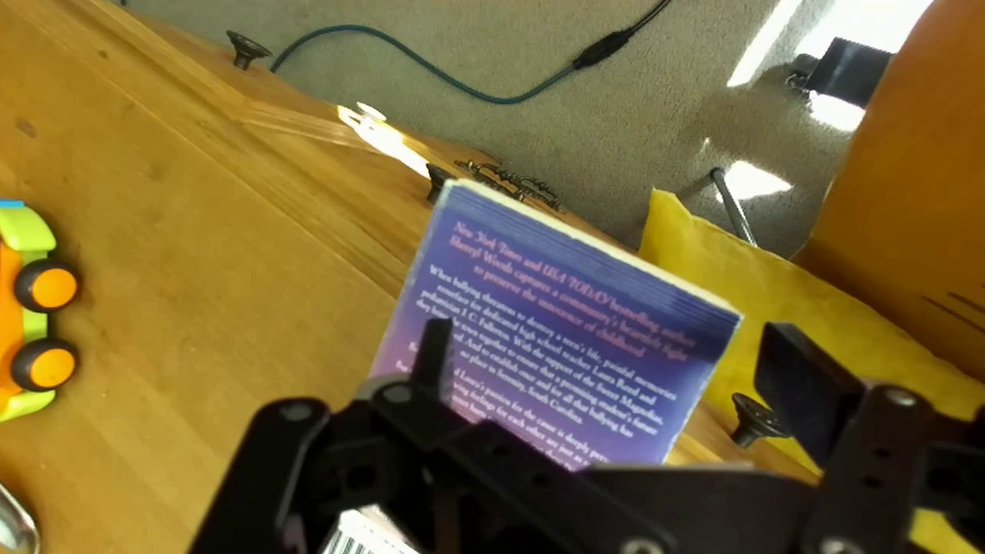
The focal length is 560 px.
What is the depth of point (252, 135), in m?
0.287
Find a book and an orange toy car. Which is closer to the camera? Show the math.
Book: at (593, 337), depth ≈ 17.7 cm
Orange toy car: at (39, 282), depth ≈ 29.1 cm
Compare the depths: 17.7 < 29.1
Answer: book
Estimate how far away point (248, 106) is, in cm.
32.5
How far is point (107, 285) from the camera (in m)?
0.304
